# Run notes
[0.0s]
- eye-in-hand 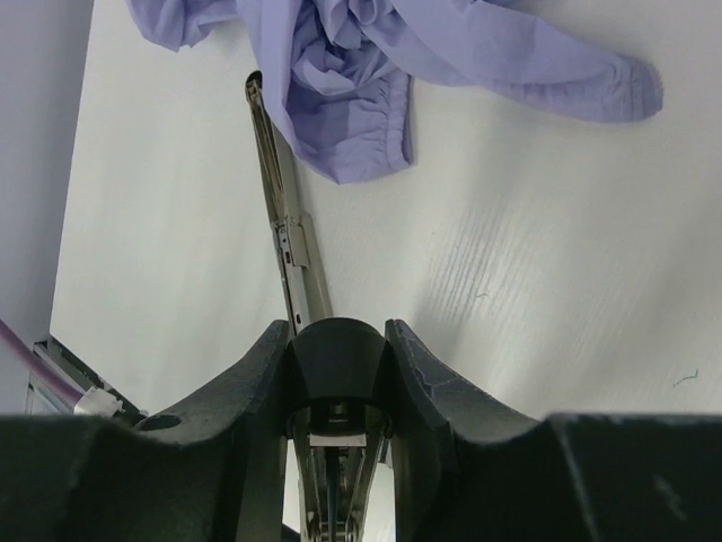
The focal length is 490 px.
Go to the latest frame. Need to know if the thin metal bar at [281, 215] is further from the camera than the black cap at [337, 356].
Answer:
Yes
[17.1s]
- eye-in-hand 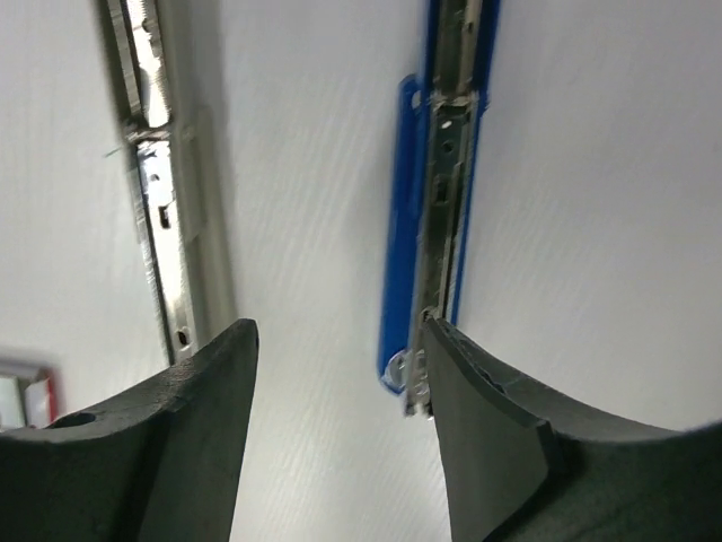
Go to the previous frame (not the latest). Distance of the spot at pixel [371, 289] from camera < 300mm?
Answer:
No
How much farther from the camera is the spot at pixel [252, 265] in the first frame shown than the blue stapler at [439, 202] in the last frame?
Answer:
310mm
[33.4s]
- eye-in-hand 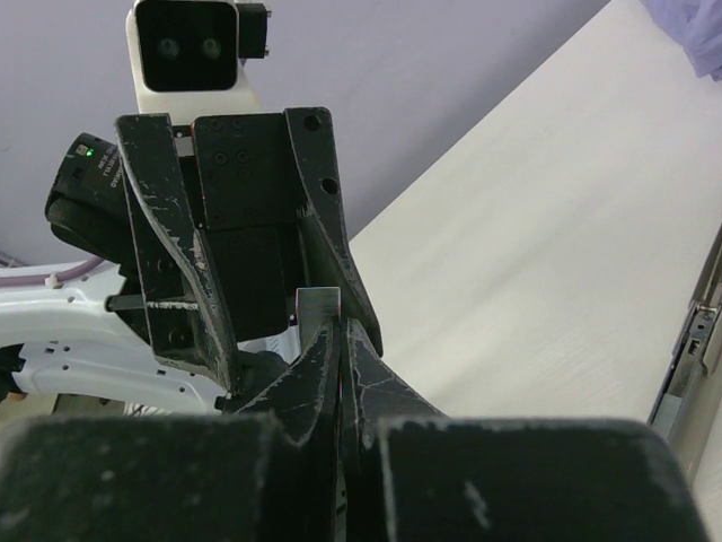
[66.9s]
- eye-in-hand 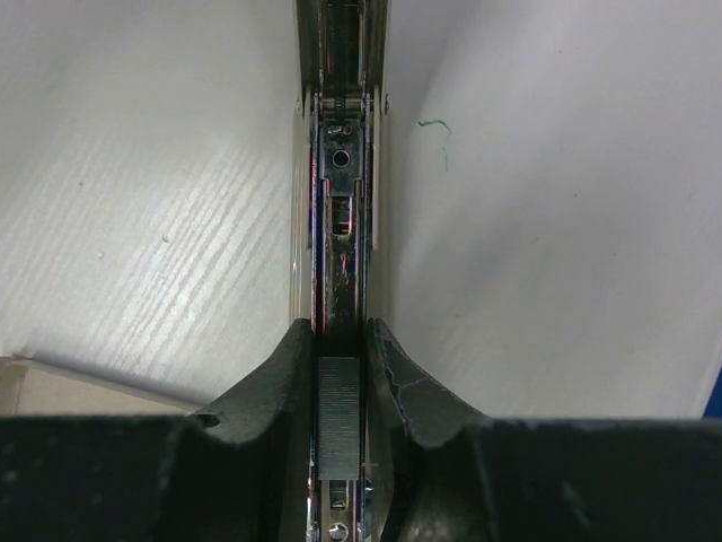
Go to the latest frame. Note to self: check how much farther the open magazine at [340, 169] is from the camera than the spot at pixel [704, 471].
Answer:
92mm
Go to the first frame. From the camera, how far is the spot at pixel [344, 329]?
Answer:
134mm
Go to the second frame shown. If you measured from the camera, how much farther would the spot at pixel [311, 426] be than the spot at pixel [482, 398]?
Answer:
180mm
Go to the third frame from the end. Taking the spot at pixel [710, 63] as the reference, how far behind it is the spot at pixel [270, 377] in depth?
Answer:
63mm
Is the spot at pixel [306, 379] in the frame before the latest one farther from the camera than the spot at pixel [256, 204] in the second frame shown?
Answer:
No
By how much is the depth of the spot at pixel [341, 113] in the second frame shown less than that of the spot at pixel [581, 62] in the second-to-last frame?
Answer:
405mm
